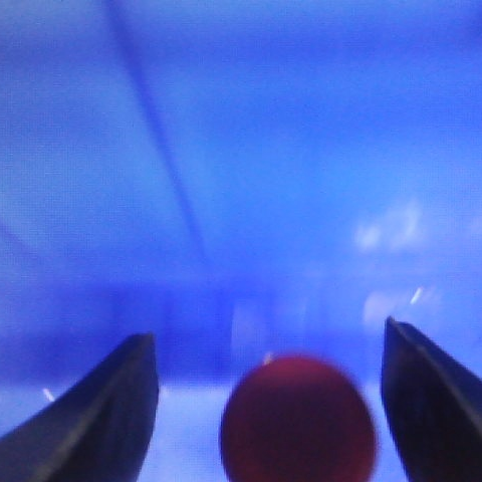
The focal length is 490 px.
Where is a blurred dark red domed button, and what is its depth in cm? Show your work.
Location: (299, 420)
Opposite edges: (221, 418), (372, 418)
Span in the image = 372 - 221 = 151 px
Real span ≈ 3.8 cm
Depth = focal length · real span / span in the image = 490 · 3.8 / 151 = 12.3 cm
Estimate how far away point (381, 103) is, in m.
0.122
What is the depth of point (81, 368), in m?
0.207
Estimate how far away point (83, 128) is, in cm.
12.7
